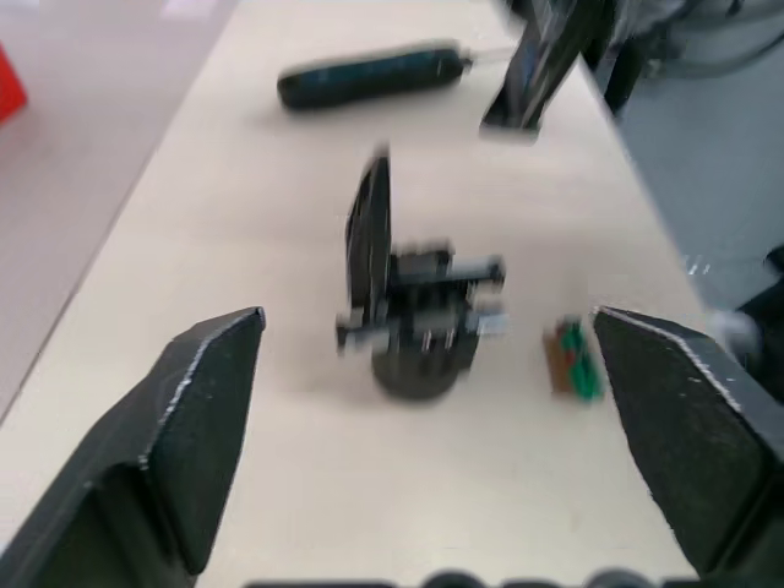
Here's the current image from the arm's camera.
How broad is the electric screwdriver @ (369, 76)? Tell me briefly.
The electric screwdriver @ (369, 76): about 3.6 cm.
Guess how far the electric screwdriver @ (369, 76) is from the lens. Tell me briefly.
That's 41.2 cm.
